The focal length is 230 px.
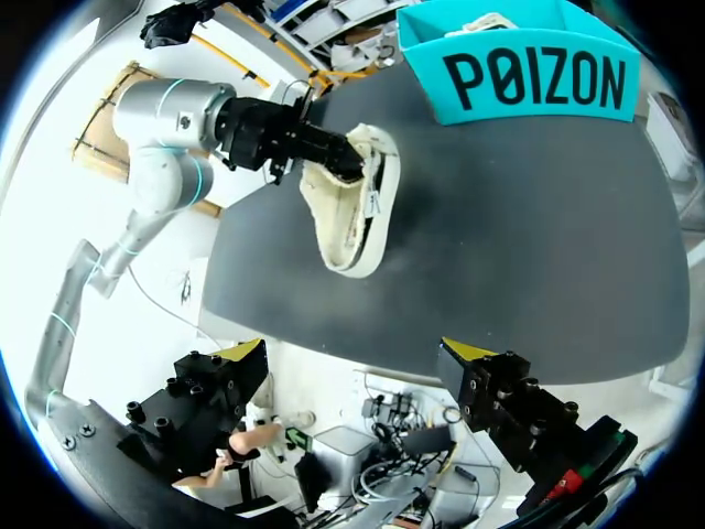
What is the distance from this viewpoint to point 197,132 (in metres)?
0.191

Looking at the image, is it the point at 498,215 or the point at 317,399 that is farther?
the point at 317,399

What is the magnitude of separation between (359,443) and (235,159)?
107.3 cm

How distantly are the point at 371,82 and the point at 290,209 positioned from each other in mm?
400

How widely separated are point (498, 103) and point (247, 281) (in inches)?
24.31

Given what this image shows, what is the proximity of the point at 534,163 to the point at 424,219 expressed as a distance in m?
0.184

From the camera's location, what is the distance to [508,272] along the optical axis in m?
0.223

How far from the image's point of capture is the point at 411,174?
0.333 m

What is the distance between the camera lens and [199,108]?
0.172 meters

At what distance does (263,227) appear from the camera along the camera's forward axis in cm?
53.6

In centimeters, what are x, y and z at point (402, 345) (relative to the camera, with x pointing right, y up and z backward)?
(6.0, -10.4, -27.4)

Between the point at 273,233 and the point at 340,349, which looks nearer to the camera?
the point at 340,349

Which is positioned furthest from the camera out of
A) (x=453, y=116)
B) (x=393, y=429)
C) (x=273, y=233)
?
(x=393, y=429)

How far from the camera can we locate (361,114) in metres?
0.449

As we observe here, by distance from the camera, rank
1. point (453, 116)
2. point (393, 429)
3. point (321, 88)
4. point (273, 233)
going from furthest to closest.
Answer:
1. point (321, 88)
2. point (393, 429)
3. point (273, 233)
4. point (453, 116)

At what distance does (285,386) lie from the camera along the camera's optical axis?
52.91 inches

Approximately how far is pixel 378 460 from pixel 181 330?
1.422 metres

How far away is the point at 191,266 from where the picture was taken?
4.162 feet

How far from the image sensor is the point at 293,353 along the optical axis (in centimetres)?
135.9

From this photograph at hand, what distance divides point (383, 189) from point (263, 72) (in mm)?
2326

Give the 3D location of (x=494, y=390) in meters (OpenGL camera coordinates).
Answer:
(0.044, -0.041, -0.056)

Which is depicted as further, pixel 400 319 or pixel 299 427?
pixel 299 427

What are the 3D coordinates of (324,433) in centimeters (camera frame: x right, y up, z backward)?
(-13.7, -77.6, -83.9)
